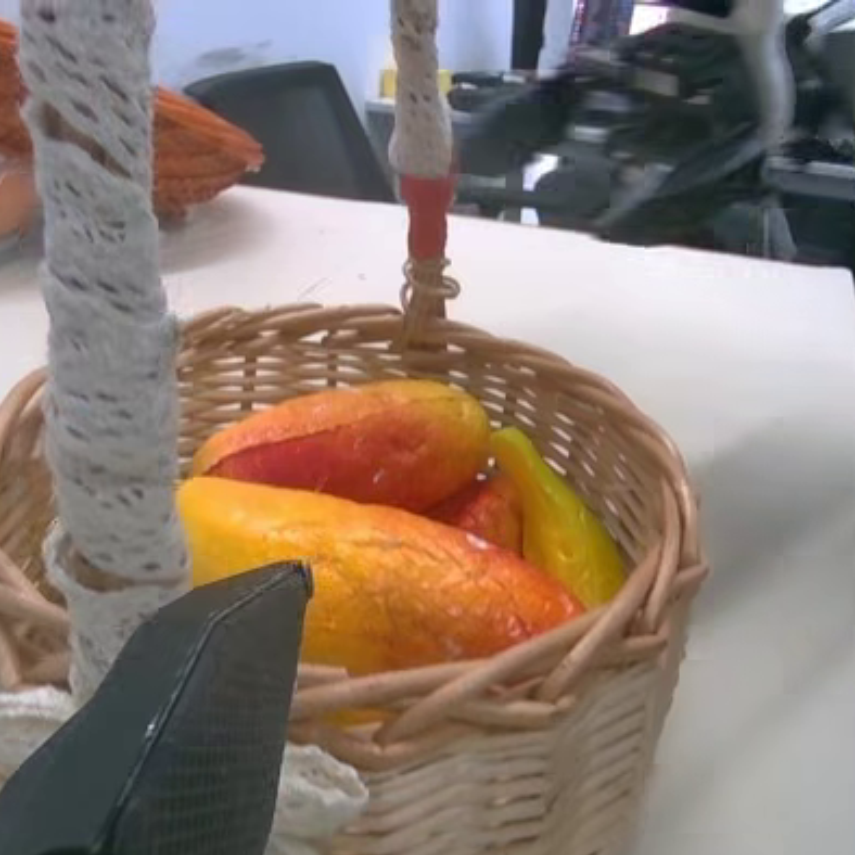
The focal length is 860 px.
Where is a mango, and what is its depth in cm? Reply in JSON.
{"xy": [398, 443], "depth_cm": 25.8}
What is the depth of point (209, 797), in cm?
7.0
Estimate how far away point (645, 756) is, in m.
0.21
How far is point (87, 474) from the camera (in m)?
0.12
